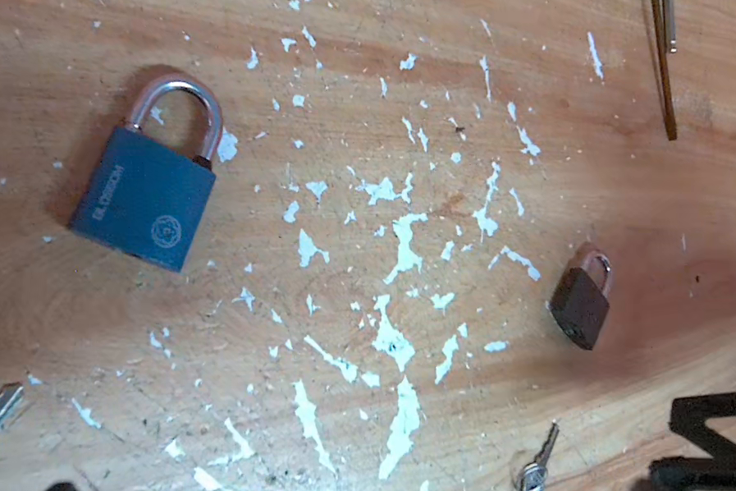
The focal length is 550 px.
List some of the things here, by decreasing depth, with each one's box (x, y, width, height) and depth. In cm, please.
1. small brown padlock: [549, 248, 64, 102], 30.0 cm
2. blue padlock: [69, 71, 155, 201], 18.1 cm

